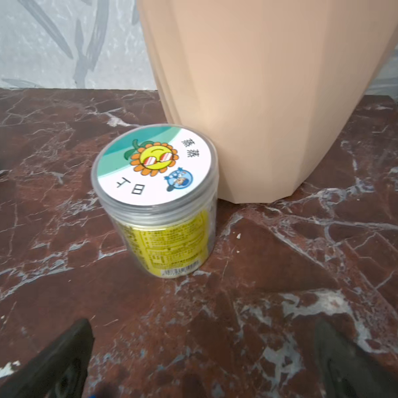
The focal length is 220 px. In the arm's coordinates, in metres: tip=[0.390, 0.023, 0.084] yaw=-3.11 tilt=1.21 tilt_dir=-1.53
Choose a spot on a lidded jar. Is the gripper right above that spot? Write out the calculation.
Lidded jar: pixel (158, 207)
Where the gripper would land: (206, 363)
Offset right in the image: about -0.024 m
Offset up in the image: about 0.056 m
Image right, in the arm's axes = (cos(yaw), sin(yaw)) = (cos(-3.11), sin(-3.11)) = (-1.000, -0.032)
Image up, in the arm's axes = (-sin(yaw), cos(yaw)) = (0.032, -1.000)
Move = offset right * image right + offset up * image up = -0.024 * (-1.000, -0.032) + 0.056 * (0.032, -1.000) = (0.026, -0.055) m
Target = tip + move = (0.390, 0.023) + (0.026, -0.055) = (0.416, -0.032) m
Distance to move = sqrt(0.026^2 + (-0.055)^2) = 0.061 m
Lined up (within 0.02 m)? 0.061 >= 0.02, so no
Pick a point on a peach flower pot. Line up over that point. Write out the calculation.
Peach flower pot: pixel (269, 104)
Where the gripper would land: (206, 363)
Offset right in the image: about 0.042 m
Offset up in the image: about 0.107 m
Image right, in the arm's axes = (cos(yaw), sin(yaw)) = (cos(-3.11), sin(-3.11)) = (-1.000, -0.032)
Image up, in the arm's axes = (-sin(yaw), cos(yaw)) = (0.032, -1.000)
Move = offset right * image right + offset up * image up = 0.042 * (-1.000, -0.032) + 0.107 * (0.032, -1.000) = (-0.039, -0.108) m
Target = tip + move = (0.390, 0.023) + (-0.039, -0.108) = (0.351, -0.085) m
Distance to move = sqrt((-0.039)^2 + (-0.108)^2) = 0.115 m
Already lined up (within 0.02 m)? 0.115 >= 0.02, so no
